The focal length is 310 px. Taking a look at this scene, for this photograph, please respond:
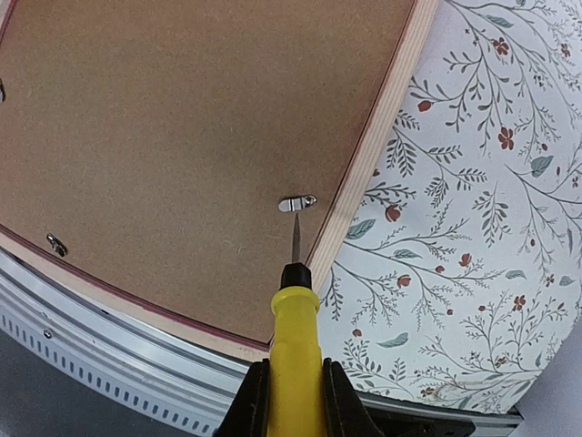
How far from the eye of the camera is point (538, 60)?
0.601 ft

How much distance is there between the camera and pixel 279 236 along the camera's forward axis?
19.9 centimetres

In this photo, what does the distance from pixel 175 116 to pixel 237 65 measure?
4.9cm

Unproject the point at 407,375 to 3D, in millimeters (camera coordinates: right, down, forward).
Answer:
(109, 151, 254)

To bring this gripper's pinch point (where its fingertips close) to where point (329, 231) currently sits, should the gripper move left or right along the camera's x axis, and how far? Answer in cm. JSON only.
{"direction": "right", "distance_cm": 2.2}

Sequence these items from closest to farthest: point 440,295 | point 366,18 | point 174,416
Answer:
1. point 366,18
2. point 440,295
3. point 174,416

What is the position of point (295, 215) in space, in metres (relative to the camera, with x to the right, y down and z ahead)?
(0.002, -0.001, 0.196)

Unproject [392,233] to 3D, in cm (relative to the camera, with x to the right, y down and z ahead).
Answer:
(7.2, 1.2, 21.6)

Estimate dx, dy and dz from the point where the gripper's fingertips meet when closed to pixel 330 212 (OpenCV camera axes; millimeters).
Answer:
(23, -55, 101)

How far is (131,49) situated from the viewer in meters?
0.163

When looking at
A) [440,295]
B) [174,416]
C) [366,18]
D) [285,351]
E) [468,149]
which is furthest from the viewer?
[174,416]

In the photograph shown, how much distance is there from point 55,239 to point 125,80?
133 mm

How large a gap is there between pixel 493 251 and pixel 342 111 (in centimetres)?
17.5

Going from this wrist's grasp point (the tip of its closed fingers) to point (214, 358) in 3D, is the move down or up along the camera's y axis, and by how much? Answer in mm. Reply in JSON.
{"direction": "down", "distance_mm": 66}

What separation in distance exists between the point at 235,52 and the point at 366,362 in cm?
26.0

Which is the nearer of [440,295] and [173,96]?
[173,96]

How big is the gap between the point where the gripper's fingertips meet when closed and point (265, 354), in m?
0.134

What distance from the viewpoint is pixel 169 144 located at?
18.0 cm

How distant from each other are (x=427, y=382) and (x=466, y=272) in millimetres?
124

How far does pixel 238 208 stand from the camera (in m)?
0.193

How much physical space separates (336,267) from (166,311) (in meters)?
0.131

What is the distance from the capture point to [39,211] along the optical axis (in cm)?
18.7

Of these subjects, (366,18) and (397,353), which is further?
(397,353)

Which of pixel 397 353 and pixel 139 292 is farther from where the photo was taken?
pixel 397 353

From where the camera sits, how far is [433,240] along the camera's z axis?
0.719ft

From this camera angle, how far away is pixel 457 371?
0.848 feet

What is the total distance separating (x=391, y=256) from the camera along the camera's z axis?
0.724 ft
